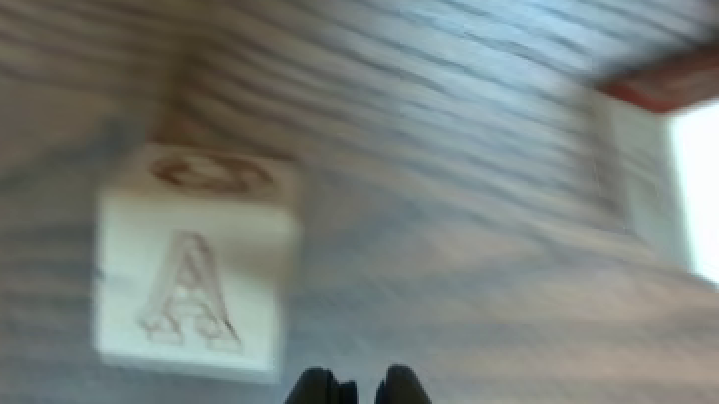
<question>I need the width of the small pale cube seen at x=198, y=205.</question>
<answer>1.2 inches</answer>
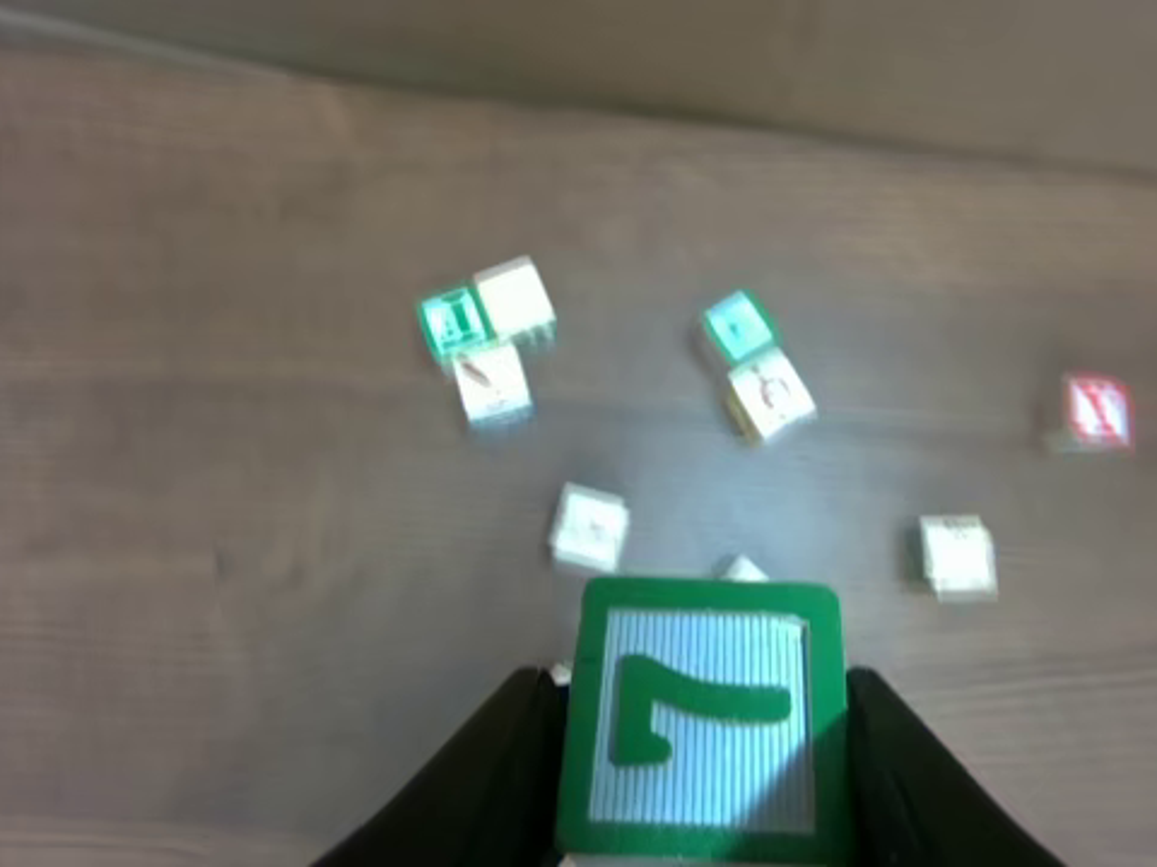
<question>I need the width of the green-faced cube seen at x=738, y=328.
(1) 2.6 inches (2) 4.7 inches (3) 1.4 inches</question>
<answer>3</answer>
